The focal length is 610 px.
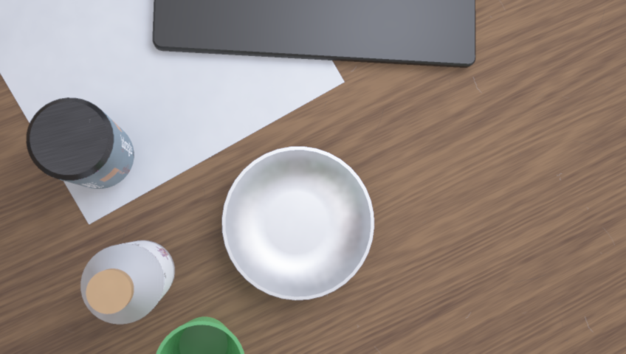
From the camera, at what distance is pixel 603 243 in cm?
66.8

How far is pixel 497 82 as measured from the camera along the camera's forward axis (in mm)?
664

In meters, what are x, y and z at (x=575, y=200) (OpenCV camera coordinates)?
(0.288, 0.025, 0.667)

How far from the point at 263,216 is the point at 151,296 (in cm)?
17.3

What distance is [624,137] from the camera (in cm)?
68.1

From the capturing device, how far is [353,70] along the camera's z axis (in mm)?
641

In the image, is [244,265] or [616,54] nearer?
[244,265]

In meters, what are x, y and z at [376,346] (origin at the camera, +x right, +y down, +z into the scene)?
(0.064, 0.174, 0.622)

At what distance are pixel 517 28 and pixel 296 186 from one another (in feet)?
0.998

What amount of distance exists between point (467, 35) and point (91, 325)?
482mm

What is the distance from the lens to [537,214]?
25.94 inches

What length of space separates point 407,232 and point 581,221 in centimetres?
19.8

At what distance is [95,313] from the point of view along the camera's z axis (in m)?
0.460

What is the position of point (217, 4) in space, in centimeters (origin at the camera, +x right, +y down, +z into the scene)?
(-9.6, -17.4, 61.2)

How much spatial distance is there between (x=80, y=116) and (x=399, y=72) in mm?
329

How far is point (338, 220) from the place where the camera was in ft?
2.038

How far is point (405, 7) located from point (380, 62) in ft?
0.212

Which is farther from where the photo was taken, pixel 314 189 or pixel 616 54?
pixel 616 54

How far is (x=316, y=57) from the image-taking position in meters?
0.624

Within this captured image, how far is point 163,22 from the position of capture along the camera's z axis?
23.71 inches

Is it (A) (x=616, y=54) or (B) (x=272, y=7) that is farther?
(A) (x=616, y=54)
